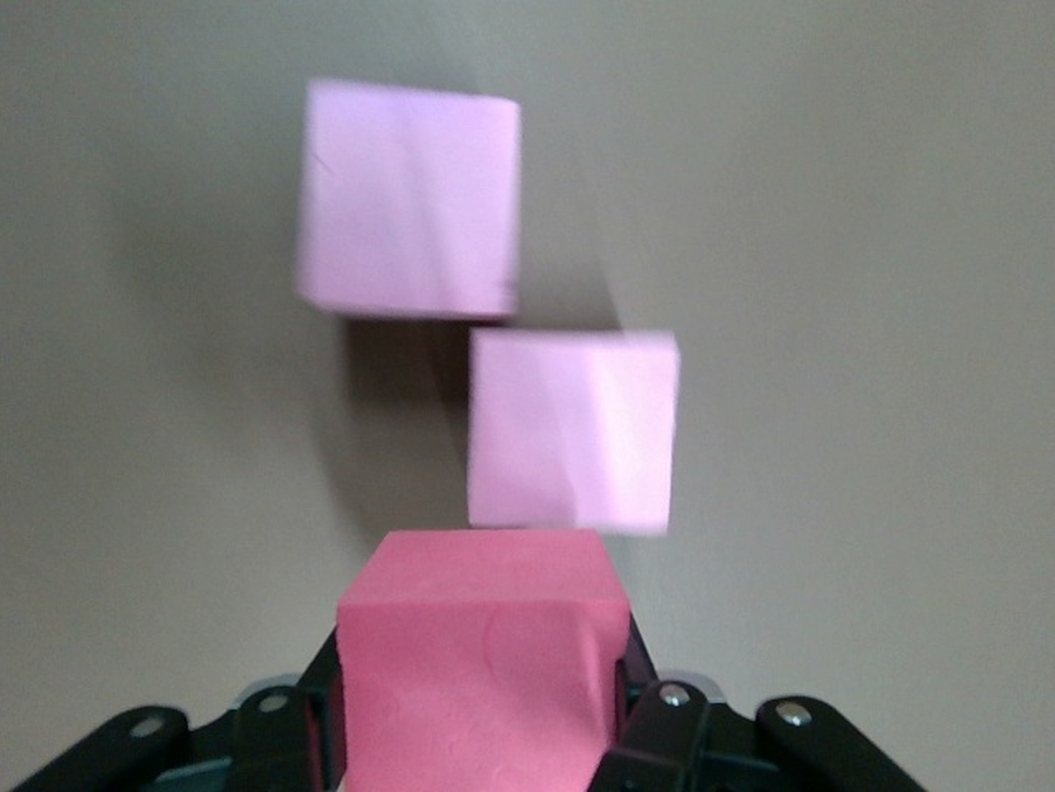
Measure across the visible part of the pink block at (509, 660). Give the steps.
Actual size ≈ 5.3 cm
Endpoints: (342, 660), (615, 660)
Size in the image = 615 - 342 = 273 px
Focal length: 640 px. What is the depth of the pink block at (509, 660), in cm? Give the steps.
Distance = focal length · actual size / size in the image = 640 · 5.3 / 273 = 12.4 cm
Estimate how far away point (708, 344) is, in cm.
26.0
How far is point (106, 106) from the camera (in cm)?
22.4
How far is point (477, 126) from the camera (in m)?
0.18
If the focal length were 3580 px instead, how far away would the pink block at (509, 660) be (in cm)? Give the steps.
Distance = focal length · actual size / size in the image = 3580 · 5.3 / 273 = 69.5 cm
